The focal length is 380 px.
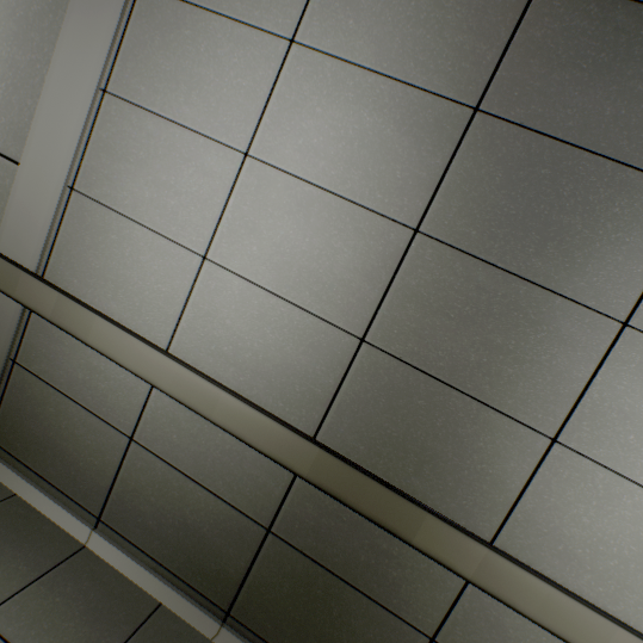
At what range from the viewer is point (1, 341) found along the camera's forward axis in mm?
2117

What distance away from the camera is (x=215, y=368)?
5.84 ft

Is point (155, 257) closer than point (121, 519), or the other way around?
point (155, 257)

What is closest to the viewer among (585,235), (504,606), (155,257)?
(585,235)

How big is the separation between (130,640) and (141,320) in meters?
1.42

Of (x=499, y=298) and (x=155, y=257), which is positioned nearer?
(x=499, y=298)

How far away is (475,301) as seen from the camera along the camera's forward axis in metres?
1.44

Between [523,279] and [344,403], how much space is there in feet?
2.81

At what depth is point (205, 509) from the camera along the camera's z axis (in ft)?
5.99

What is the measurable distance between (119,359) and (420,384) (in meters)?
1.41

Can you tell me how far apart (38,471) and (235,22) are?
7.94 feet

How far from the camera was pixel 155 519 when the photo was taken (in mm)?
1911

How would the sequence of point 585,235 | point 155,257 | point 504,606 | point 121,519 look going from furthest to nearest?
point 121,519, point 155,257, point 504,606, point 585,235

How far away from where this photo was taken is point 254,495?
1747mm

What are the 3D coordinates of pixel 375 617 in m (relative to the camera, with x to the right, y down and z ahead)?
(0.23, 1.27, 1.60)

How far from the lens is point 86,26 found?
1.88 meters

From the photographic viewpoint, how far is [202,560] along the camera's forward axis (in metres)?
1.84

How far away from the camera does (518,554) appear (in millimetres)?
1425

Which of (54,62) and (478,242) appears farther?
(54,62)

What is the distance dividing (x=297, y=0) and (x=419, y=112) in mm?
706

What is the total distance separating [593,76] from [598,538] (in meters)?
1.66

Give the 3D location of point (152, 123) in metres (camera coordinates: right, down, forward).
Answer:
(-0.77, -0.91, 1.82)

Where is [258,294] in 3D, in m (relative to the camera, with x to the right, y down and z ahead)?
(-0.27, -0.12, 1.70)
